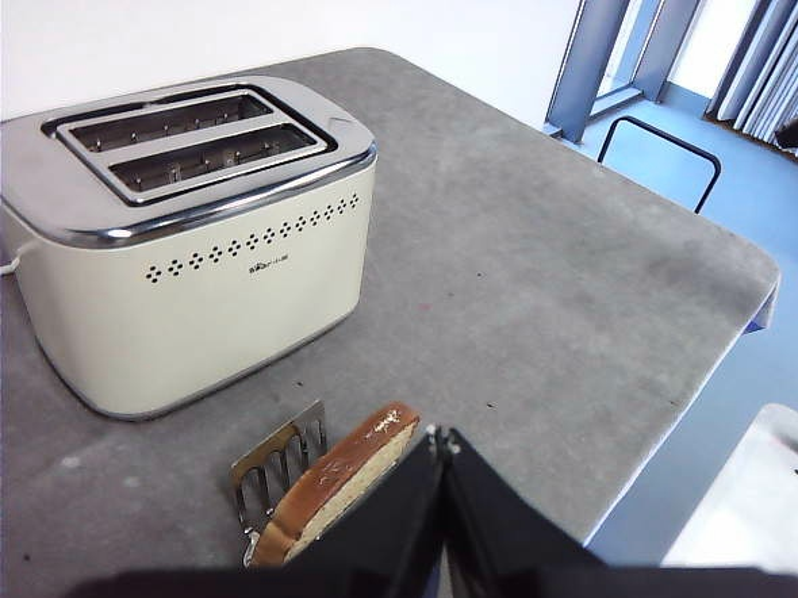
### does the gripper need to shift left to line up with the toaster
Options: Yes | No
Yes

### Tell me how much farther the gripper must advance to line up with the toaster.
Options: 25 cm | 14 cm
25 cm

